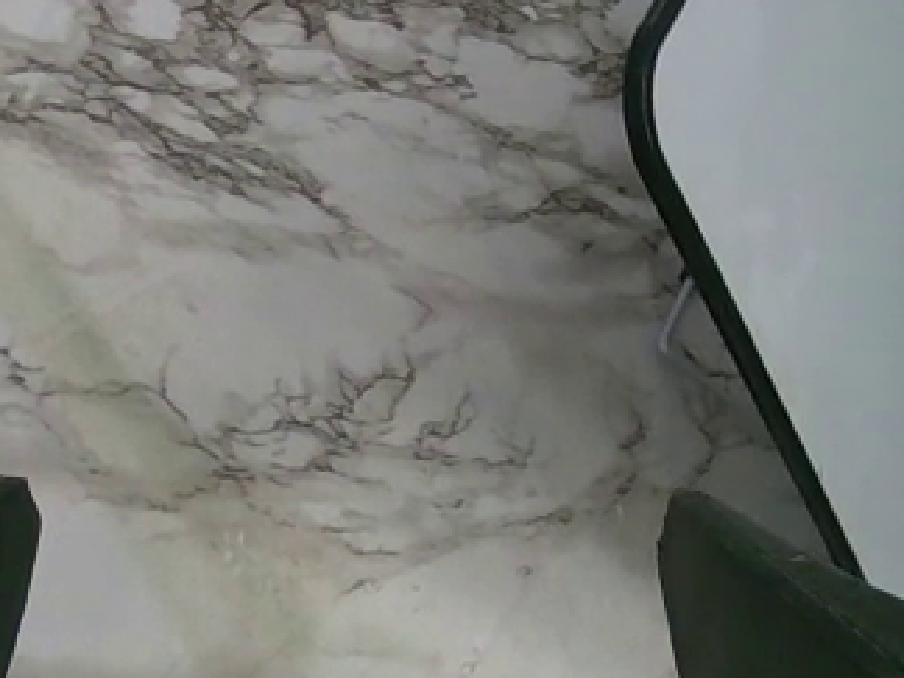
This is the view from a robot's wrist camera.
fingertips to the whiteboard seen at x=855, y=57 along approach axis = 22.3 centimetres
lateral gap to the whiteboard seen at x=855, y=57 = right: 16.0 centimetres
